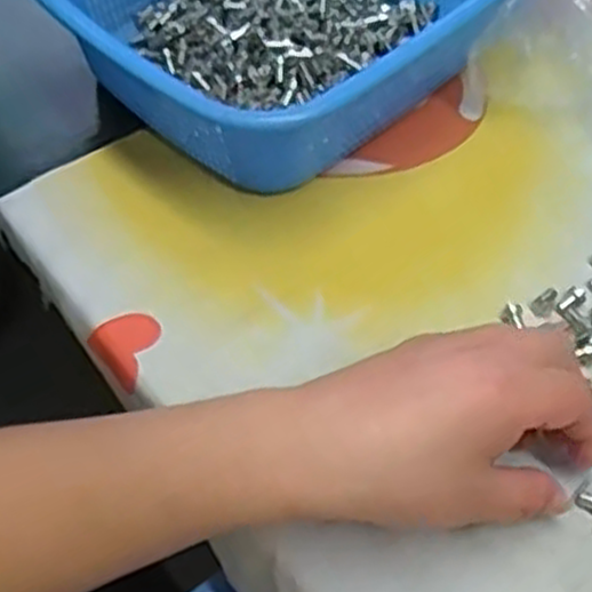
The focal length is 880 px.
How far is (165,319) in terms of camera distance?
0.426m

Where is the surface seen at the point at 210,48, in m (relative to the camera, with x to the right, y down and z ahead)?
(-0.048, -0.143, 0.511)

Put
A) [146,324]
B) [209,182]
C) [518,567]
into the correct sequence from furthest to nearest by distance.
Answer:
1. [209,182]
2. [146,324]
3. [518,567]

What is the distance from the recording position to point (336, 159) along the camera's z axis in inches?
18.66

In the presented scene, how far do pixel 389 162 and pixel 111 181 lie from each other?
150 mm

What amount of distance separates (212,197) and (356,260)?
8.8cm

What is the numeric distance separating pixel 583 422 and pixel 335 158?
0.206 metres

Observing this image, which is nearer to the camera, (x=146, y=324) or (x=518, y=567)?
(x=518, y=567)

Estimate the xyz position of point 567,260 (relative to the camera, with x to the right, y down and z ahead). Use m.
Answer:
(0.136, -0.018, 0.430)

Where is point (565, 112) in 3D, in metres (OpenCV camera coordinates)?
(0.151, -0.103, 0.482)

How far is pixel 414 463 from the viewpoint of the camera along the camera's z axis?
11.94 inches

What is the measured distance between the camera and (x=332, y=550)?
0.351 meters

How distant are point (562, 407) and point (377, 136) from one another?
0.711 ft

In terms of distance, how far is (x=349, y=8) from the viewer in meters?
0.523

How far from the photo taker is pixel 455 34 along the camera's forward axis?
44.4 cm

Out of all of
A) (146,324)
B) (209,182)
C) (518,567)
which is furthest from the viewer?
(209,182)

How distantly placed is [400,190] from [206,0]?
0.178 m

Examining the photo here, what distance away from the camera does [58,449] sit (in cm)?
33.5

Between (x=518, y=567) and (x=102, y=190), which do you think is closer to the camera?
(x=518, y=567)

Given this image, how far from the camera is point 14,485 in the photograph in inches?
12.93

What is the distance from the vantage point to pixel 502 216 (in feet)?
1.488

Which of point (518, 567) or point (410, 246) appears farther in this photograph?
point (410, 246)
